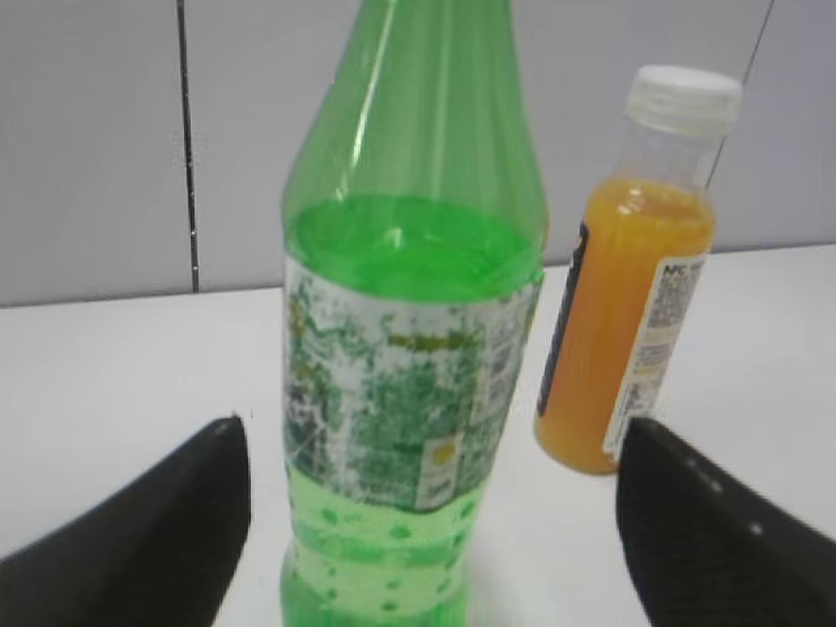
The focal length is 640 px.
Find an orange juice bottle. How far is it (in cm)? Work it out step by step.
Location: (648, 221)
Edges: (573, 468), (697, 70)
Size in pixels = √((697 − 573)² + (468 − 70)²) = 417 px
True size ≈ 19.0 cm
Distance = focal length × true size / size in pixels = 640 × 19.0 / 417 = 29.2 cm
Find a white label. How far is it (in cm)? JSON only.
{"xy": [677, 273], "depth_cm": 27.9}
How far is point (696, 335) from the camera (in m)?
0.48
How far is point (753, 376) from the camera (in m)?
0.44
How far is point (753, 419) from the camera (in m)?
0.40
